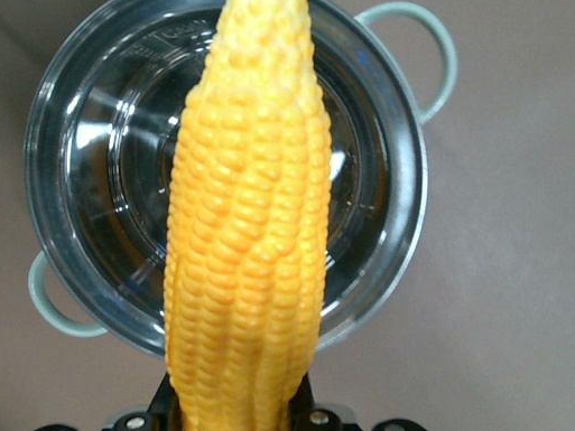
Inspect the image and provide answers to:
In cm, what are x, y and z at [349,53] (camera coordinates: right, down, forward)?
(3.4, -8.9, 24.1)

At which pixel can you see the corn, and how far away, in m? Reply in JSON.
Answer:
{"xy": [248, 234], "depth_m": 0.104}

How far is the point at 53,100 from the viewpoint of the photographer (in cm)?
24.5

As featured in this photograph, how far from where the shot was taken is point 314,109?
0.105m

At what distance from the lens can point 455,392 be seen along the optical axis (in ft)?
1.405

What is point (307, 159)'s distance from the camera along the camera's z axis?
0.105 m

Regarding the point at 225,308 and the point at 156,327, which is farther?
the point at 156,327

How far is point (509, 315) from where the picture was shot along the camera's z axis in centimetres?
41.0

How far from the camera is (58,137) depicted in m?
0.259

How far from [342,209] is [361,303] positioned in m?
0.088

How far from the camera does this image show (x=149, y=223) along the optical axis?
33.5 cm

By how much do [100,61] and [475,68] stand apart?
29.0 cm

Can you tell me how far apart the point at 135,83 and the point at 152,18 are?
59 millimetres

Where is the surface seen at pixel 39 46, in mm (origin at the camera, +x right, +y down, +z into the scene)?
(-211, -144, 359)

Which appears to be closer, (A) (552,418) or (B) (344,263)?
(B) (344,263)

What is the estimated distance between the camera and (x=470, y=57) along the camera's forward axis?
0.362 m

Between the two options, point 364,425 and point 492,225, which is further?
point 364,425

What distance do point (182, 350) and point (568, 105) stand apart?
1.265ft
